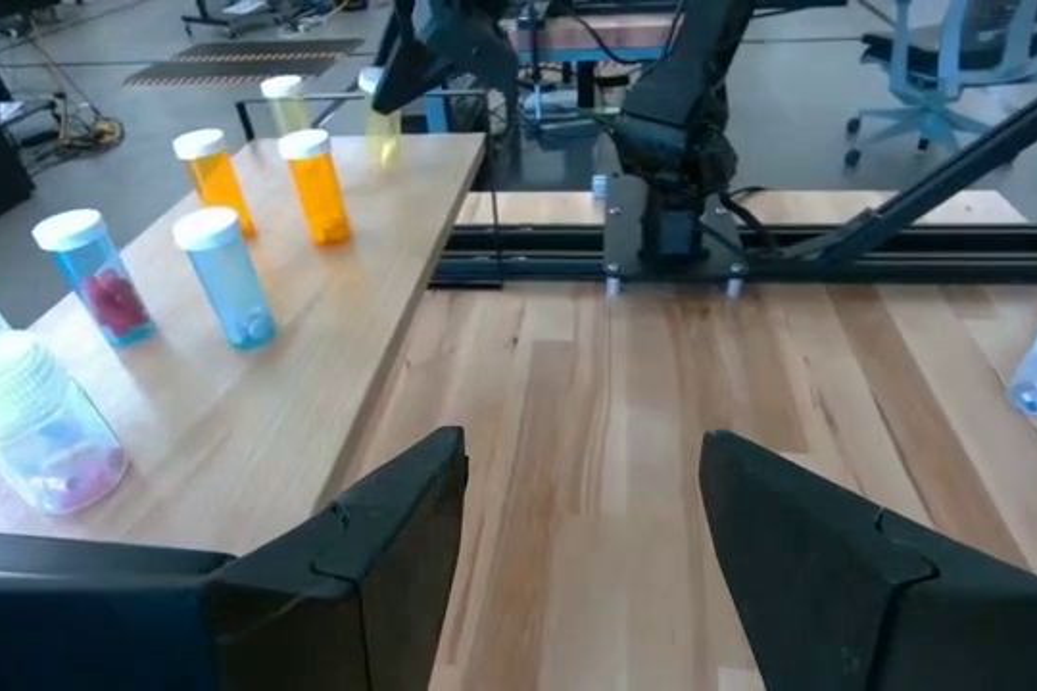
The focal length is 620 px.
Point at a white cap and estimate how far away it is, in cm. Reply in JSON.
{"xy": [202, 142], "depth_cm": 34.1}
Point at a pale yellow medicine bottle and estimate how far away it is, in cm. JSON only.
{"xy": [383, 141], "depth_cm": 48.1}
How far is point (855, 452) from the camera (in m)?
0.407
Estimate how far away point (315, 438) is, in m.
0.244
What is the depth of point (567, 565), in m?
0.356
